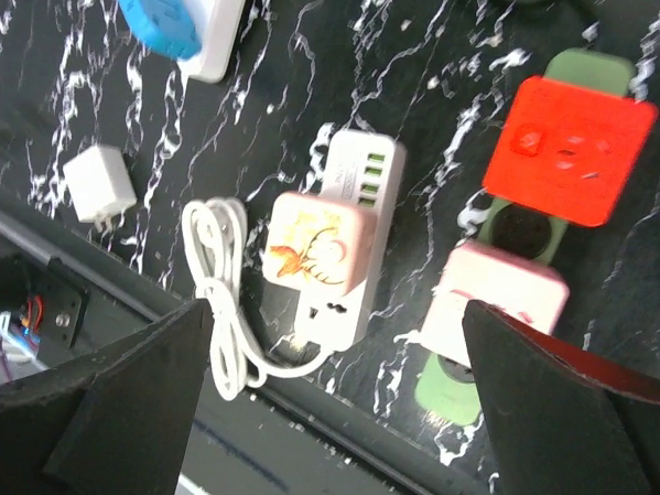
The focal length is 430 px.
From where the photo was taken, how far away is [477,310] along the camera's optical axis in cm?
13.2

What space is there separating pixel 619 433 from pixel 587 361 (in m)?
0.026

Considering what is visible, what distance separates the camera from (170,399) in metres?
0.112

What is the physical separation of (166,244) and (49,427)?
37.2cm

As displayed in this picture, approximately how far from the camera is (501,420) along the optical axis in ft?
0.363

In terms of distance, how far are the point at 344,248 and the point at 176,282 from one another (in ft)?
0.756

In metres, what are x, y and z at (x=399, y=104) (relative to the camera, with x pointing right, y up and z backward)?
(0.052, 0.107, -0.322)

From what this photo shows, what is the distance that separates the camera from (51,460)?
0.222 feet

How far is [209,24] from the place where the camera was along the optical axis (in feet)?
1.116

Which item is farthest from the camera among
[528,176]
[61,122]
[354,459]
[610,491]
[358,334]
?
[61,122]

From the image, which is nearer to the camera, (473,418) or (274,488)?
(473,418)

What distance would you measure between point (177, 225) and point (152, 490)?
1.108 ft

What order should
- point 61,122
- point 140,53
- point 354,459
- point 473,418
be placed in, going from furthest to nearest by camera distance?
point 61,122, point 140,53, point 354,459, point 473,418

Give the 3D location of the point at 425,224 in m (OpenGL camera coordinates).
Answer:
(0.072, 0.017, -0.320)

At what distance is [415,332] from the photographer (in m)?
0.329

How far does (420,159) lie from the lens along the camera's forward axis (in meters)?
0.319

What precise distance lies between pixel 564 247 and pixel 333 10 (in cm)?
24.8

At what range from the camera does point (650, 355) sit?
26.8cm

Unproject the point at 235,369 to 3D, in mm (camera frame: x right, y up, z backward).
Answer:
(-81, -104, -370)

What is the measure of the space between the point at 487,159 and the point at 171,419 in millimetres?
264

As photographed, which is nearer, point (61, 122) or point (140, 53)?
point (140, 53)

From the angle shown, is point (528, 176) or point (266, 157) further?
point (266, 157)

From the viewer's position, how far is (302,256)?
0.850 feet
